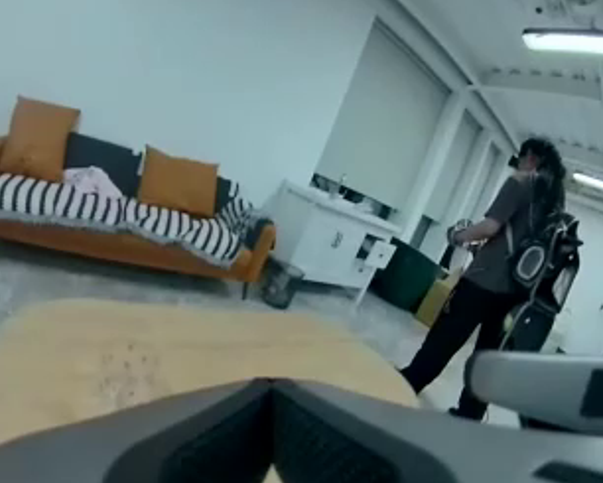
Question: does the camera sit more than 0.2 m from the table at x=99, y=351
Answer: yes

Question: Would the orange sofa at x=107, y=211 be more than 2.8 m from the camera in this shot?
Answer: no

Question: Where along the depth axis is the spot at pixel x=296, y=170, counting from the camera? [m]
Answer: 2.41 m

